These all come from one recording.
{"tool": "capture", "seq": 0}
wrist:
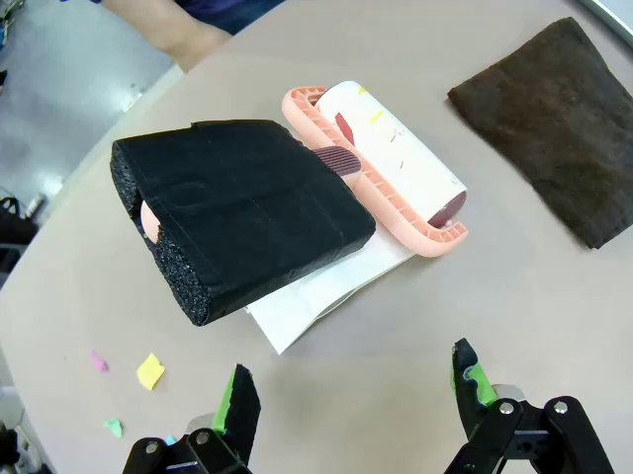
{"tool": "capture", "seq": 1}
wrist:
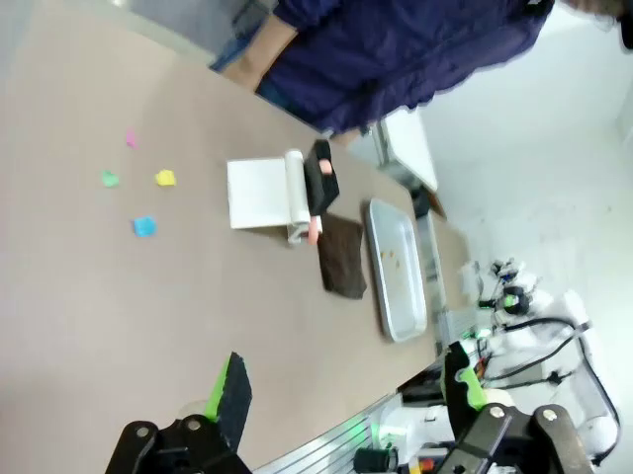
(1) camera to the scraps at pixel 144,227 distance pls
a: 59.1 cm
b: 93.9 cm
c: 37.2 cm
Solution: c
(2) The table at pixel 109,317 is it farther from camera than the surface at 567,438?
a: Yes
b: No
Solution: a
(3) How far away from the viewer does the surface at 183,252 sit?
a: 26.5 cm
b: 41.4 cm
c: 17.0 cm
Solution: b
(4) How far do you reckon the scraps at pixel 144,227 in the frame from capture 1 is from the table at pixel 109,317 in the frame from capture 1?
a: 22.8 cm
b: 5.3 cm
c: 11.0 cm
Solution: c
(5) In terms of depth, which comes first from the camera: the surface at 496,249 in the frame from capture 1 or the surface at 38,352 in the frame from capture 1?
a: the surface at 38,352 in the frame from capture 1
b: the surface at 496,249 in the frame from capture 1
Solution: a
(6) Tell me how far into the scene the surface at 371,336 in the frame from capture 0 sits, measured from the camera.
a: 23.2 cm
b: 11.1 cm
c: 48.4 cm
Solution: a
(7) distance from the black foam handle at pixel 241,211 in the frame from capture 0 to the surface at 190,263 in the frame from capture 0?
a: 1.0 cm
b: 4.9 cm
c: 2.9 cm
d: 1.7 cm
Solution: c
